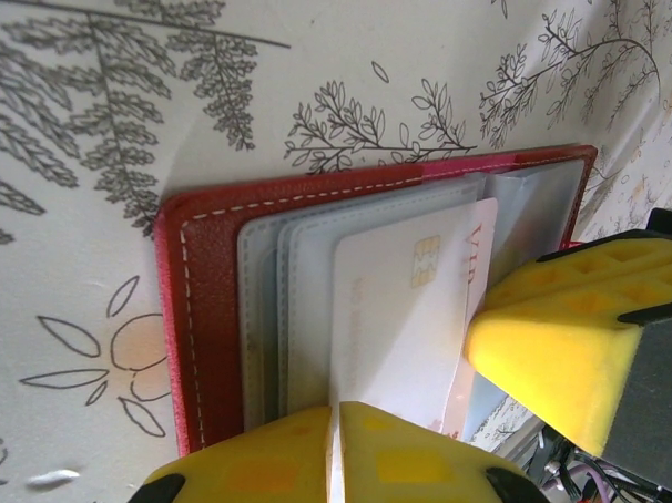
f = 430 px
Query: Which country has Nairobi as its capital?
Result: Kenya
Query: Is my end effector aligned on the pale card located at (400, 321) inside 1 cm? (Y/N)
Result: N
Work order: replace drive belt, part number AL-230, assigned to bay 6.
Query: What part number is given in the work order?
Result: AL-230
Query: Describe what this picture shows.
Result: Yellow gripper fingers are close to an open red card holder with clear sleeves and pale cards, lying on a white surface printed with leaves and plants.
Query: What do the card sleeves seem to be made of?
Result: Clear plastic
Query: For pointing straight at the red card holder located at (207, 277), is the needed shift up or down in the camera frame?
Result: Up
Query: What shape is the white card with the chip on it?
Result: It is a rectangle with rounded corners.
